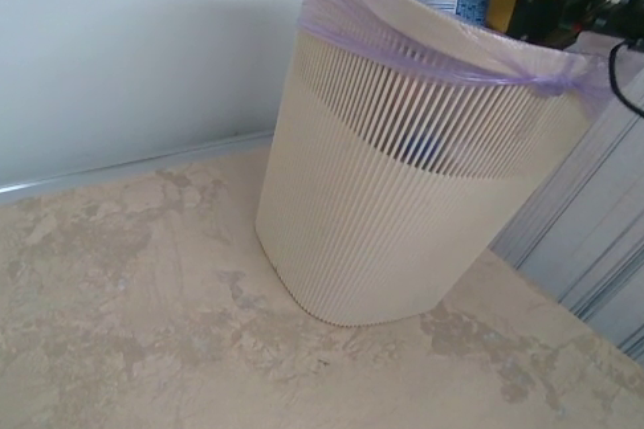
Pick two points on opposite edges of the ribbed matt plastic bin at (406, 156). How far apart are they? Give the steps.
Physical size ≈ 23.9 cm
Edges: (278, 120), (516, 210)
Size in the image = √((516 − 278)² + (210 − 120)²) = 254 px
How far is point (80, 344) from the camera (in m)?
0.438
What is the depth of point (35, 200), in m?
0.548
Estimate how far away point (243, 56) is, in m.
0.745
